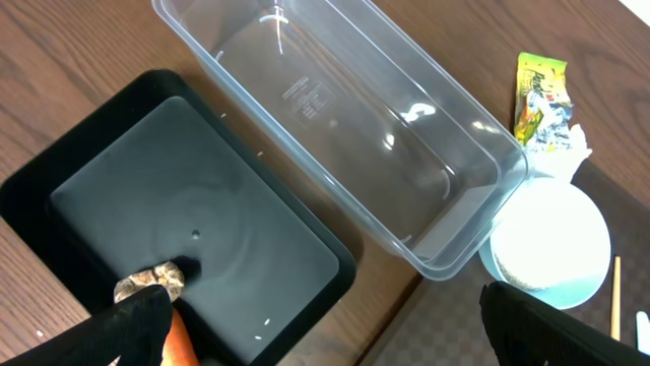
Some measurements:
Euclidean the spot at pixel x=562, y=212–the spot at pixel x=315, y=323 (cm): 26.4
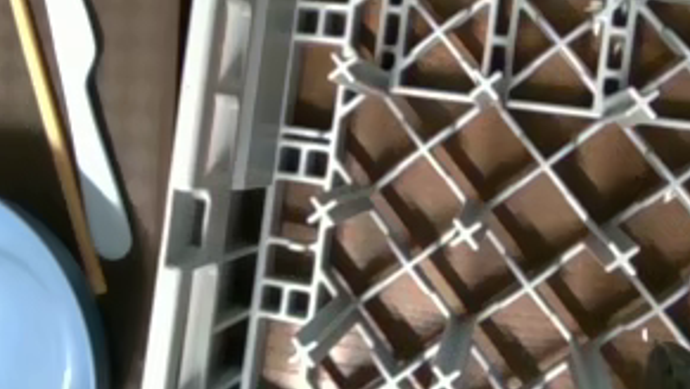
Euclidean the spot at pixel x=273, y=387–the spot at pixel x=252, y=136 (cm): 13.1
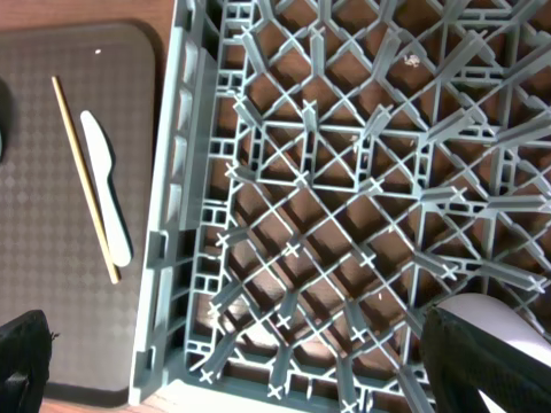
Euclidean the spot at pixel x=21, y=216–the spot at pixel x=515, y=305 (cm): 50.5
